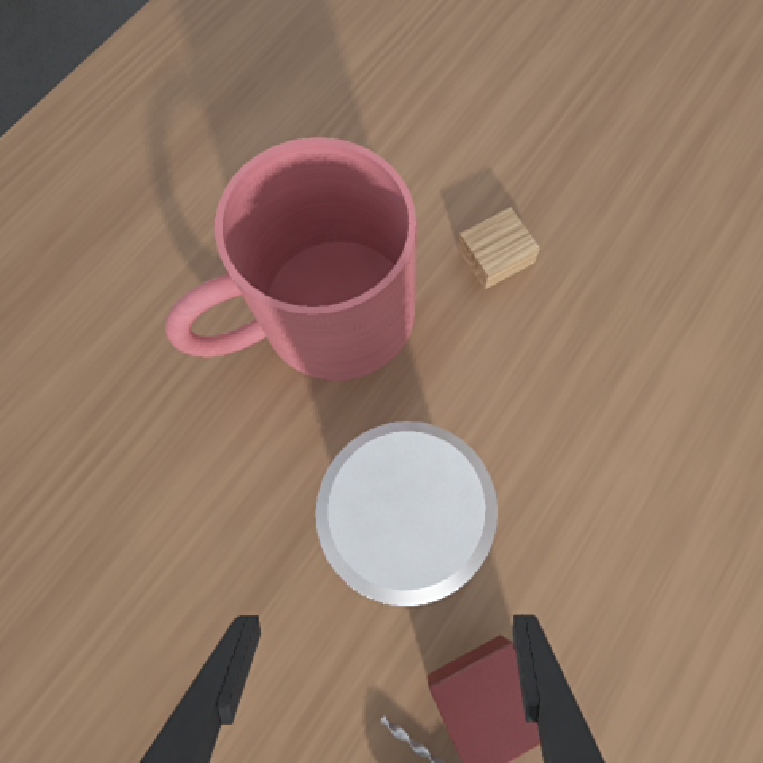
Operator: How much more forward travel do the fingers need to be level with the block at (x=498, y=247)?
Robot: 23 cm.
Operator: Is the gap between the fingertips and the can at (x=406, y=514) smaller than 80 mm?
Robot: Yes.
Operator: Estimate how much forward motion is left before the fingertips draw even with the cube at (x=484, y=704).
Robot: 7 cm.
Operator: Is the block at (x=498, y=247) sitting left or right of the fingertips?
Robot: Right.
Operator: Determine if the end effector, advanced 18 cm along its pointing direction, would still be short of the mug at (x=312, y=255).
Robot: Yes.
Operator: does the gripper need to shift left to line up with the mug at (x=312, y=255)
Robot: Yes.
